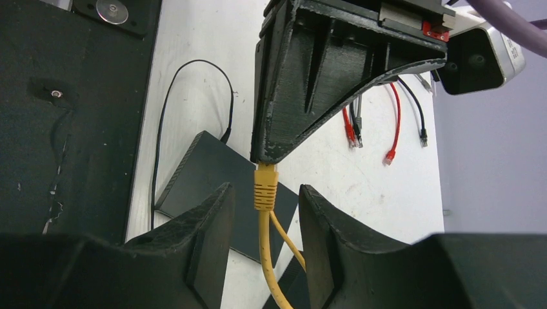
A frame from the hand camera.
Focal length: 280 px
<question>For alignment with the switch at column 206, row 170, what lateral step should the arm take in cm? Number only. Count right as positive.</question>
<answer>-6.8</answer>
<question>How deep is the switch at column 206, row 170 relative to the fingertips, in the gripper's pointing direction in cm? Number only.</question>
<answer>10.2</answer>
